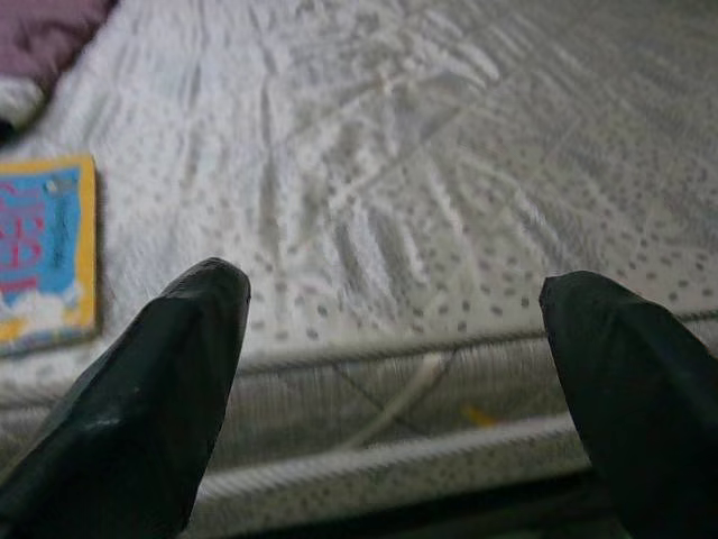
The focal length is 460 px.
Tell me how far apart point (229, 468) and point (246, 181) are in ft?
0.706

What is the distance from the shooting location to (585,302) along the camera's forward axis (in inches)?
3.32

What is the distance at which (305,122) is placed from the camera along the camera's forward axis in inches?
17.34

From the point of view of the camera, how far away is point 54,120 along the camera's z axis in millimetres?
406

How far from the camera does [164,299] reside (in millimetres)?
75

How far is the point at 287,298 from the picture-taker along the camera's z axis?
11.48 inches

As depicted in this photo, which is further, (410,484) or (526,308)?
(410,484)

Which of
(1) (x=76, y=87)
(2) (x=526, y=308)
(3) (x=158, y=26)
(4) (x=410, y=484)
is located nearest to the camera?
(2) (x=526, y=308)

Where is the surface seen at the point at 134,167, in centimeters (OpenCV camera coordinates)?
(-18.4, -7.8, 37.0)

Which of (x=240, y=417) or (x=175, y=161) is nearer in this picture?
(x=240, y=417)

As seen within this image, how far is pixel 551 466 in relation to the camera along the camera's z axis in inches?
14.95

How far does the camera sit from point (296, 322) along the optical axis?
279 mm

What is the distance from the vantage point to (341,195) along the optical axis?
368 mm

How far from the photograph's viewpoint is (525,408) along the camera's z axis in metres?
0.299

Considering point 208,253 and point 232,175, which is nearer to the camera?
point 208,253

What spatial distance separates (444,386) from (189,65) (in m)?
0.444

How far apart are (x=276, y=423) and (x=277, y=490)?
0.063 metres

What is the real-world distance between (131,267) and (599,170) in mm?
406

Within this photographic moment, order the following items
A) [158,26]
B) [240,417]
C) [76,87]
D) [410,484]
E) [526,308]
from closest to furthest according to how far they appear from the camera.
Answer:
1. [240,417]
2. [526,308]
3. [410,484]
4. [76,87]
5. [158,26]

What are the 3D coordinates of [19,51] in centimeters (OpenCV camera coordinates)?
(-31.7, -19.8, 42.7)

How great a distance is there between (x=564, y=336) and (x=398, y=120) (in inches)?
15.70

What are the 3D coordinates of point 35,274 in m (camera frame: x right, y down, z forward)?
(-0.198, 0.006, 0.278)

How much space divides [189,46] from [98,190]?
0.910 ft
